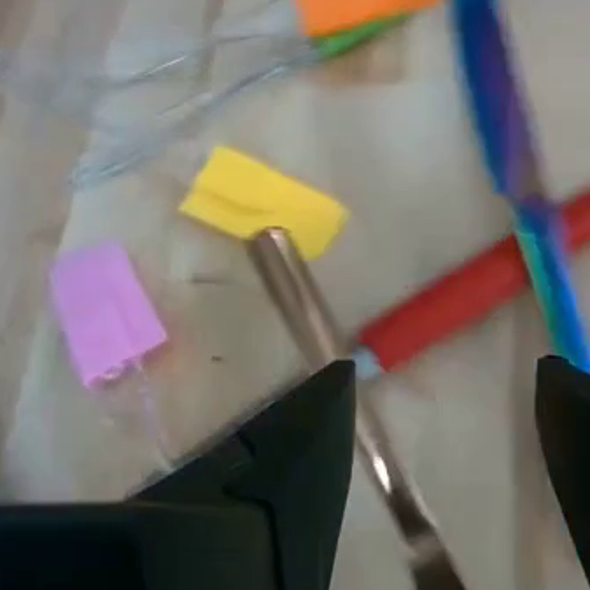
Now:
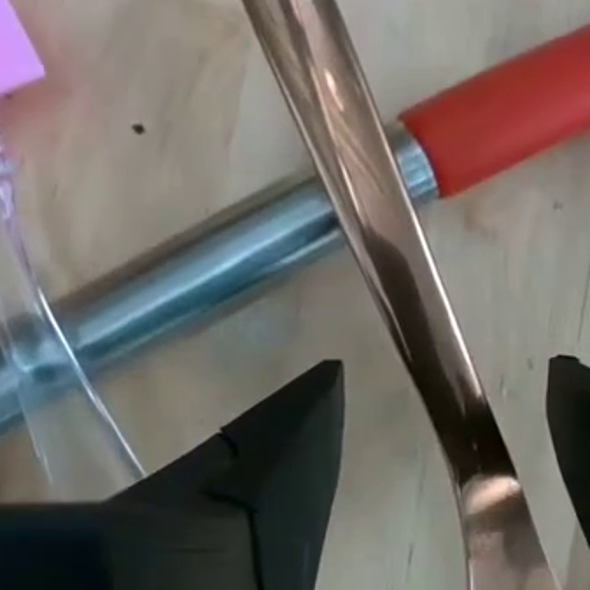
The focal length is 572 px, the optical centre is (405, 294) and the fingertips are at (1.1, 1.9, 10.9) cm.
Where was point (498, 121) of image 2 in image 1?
[414, 325]
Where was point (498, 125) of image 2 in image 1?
[414, 327]
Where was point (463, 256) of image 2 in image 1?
[412, 407]
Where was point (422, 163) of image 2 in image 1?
[372, 356]
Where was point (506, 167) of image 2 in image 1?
[427, 350]
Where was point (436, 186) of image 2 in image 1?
[383, 367]
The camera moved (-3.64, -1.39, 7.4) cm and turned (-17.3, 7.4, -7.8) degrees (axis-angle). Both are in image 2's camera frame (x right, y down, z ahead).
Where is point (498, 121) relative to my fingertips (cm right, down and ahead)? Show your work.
Same point in image 1: (414, 325)
Lens distortion: small
With the camera's turn undone = (414, 325) rotated by (17.3, -7.4, 7.8) degrees = (346, 145)
Parallax in x = 346 - 498 = -152 px
Pixels from centre = 346 - 405 = -59 px
Depth = (focal length × move right - pixels from centre × move ahead) / parallax = (572 × (-3.64) - (-59) × 7.4) / (-152) = (-2082.08 - (-436.6)) / (-152) = -1645.48 / (-152) = 10.8 cm
Right of the camera = (x - centre x) × depth / focal length = (498 - 405) × 10.8 / 572 = 1.8 cm
Down from the camera = (y - centre y) × depth / focal length = (121 - 294) × 10.8 / 572 = -3.3 cm
From the fingertips = (right, down, depth) - fingertips = (1.8, -3.3, 10.8) - (1.1, 1.9, 10.9) = (0.7, -5.2, -0.1) cm
Would the fingertips close on that exact spot? no
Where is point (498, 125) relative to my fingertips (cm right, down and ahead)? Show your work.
Same point in image 1: (414, 327)
Lens distortion: small
With the camera's turn undone = (414, 327) rotated by (17.3, -7.4, 7.8) degrees = (346, 147)
Parallax in x = 346 - 498 = -152 px
Pixels from centre = 346 - 405 = -59 px
Depth = (focal length × move right - pixels from centre × move ahead) / parallax = (572 × (-3.64) - (-59) × 7.4) / (-152) = (-2082.08 - (-436.6)) / (-152) = -1645.48 / (-152) = 10.8 cm
Right of the camera = (x - centre x) × depth / focal length = (498 - 405) × 10.8 / 572 = 1.8 cm
Down from the camera = (y - centre y) × depth / focal length = (125 - 294) × 10.8 / 572 = -3.2 cm
From the fingertips = (right, down, depth) - fingertips = (1.8, -3.2, 10.8) - (1.1, 1.9, 10.9) = (0.7, -5.1, -0.1) cm
Would the fingertips close on that exact spot? no
